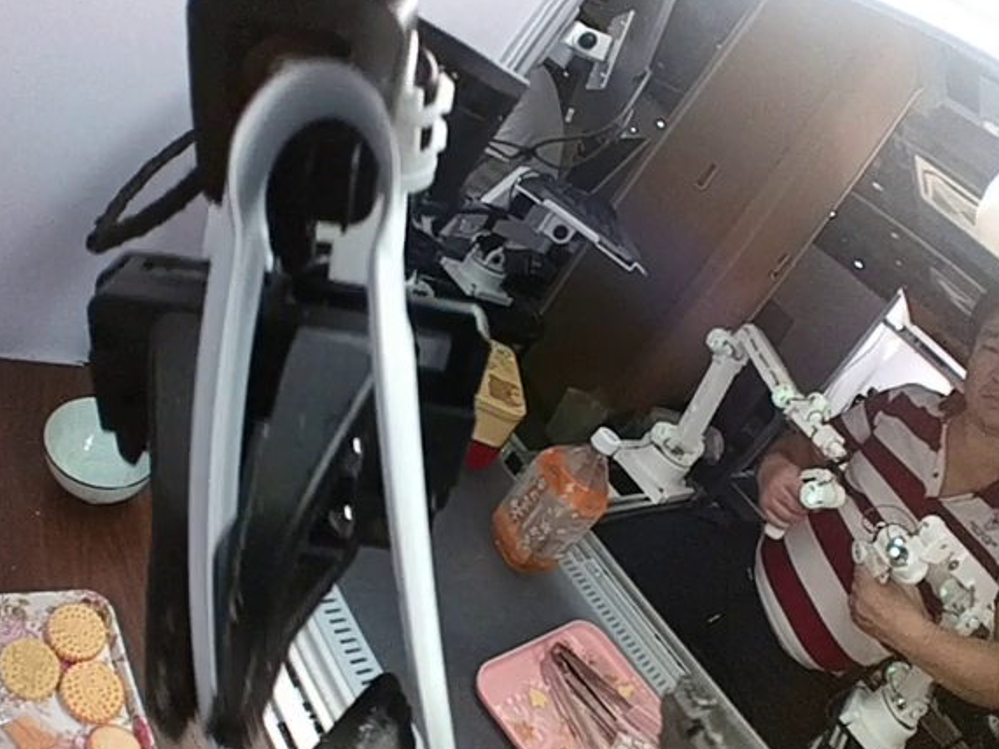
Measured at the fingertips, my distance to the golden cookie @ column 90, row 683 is 0.400m.
